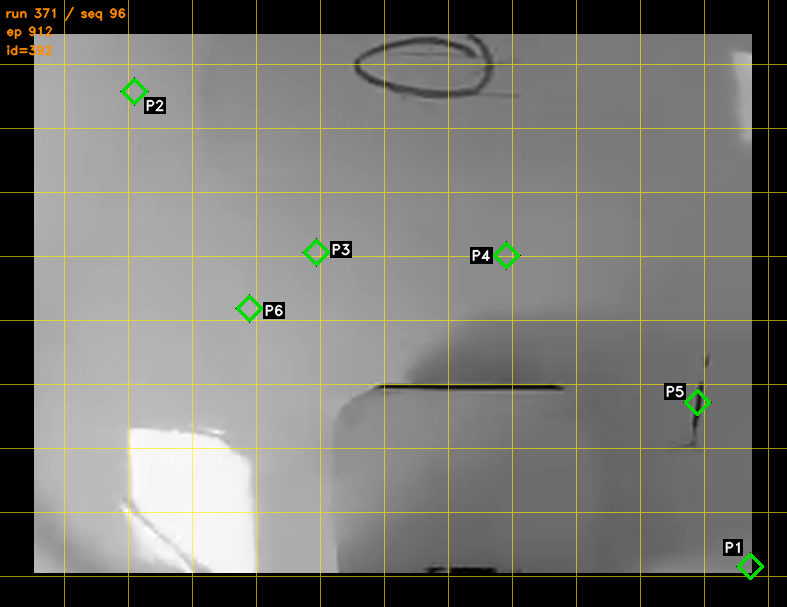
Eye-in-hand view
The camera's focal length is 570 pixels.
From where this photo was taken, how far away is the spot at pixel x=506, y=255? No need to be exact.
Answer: The spot at pixel x=506, y=255 lies at roughly 0.14m from the camera.
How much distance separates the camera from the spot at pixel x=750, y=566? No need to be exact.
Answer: From the look of it, the spot at pixel x=750, y=566 is 0.12m from the camera.
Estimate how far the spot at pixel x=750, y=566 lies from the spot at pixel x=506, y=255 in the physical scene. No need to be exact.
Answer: A straight line from the spot at pixel x=506, y=255 to the spot at pixel x=750, y=566 would be 0.11m long.
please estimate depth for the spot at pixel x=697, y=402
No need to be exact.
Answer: Along the camera's viewing axis, the spot at pixel x=697, y=402 is 0.13m out.
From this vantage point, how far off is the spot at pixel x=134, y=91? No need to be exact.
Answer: The distance between the camera and the spot at pixel x=134, y=91 comes out to 0.16m.
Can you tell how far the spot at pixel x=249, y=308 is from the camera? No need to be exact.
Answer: The photo places the spot at pixel x=249, y=308 at a depth of 0.14m.
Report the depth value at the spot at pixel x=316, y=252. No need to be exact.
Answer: The z-distance from the camera to the spot at pixel x=316, y=252 is 0.14m.
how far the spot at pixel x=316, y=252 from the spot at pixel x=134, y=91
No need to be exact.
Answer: The vector from the spot at pixel x=316, y=252 to the spot at pixel x=134, y=91 has a length of 0.08m.
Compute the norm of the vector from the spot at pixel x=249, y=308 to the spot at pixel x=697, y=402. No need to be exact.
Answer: Taking depth into account, the spot at pixel x=249, y=308 and the spot at pixel x=697, y=402 are 0.12m apart.
